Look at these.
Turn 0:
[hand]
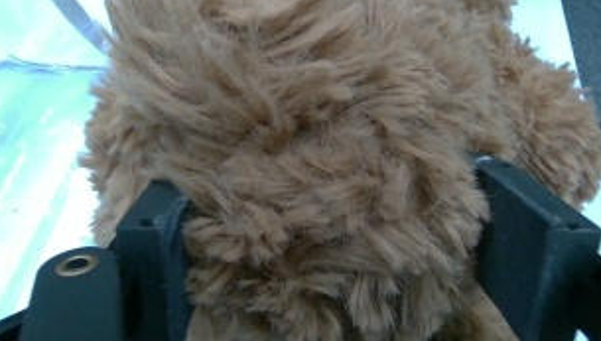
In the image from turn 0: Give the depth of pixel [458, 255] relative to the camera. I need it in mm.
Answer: 77
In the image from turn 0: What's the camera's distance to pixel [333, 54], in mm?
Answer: 70
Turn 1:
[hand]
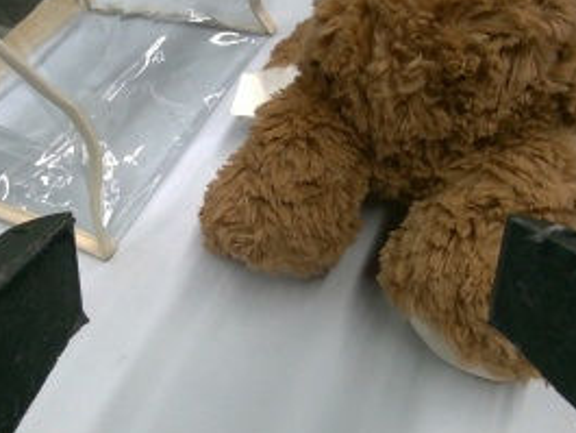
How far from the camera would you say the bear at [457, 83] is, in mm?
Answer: 170
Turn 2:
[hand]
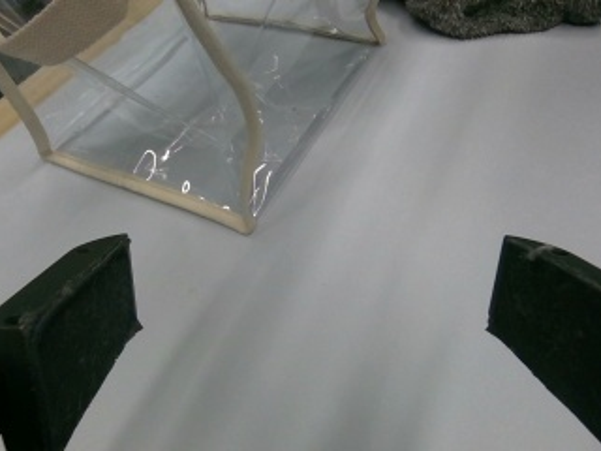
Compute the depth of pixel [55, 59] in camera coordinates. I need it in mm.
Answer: 212
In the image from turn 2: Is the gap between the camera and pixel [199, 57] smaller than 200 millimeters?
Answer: no
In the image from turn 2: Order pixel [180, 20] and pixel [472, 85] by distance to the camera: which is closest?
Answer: pixel [472, 85]
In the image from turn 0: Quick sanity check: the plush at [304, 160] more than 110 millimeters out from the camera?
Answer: no
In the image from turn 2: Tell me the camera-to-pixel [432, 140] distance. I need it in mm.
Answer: 314
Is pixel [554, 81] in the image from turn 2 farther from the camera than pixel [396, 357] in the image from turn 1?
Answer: yes
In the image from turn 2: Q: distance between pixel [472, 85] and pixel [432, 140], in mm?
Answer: 75
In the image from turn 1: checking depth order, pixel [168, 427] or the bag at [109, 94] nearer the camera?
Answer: pixel [168, 427]
